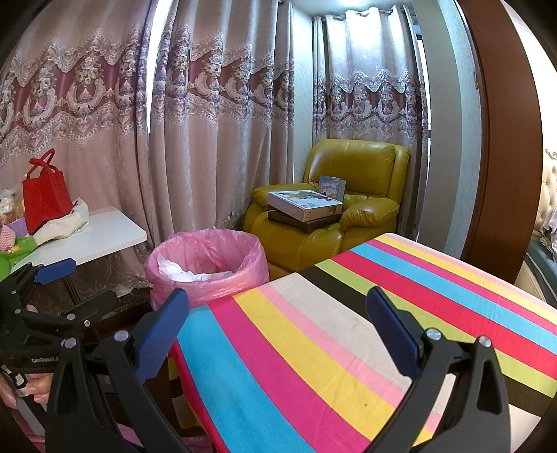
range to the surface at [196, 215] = 124.8 centimetres.
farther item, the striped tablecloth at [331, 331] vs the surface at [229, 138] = The surface at [229, 138].
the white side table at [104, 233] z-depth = 54.0 centimetres.
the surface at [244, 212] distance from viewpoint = 161.9 centimetres.
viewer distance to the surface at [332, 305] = 31.3 centimetres.
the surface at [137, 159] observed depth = 86.9 centimetres.
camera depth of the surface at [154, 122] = 81.0 centimetres.
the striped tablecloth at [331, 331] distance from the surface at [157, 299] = 30.0 centimetres.
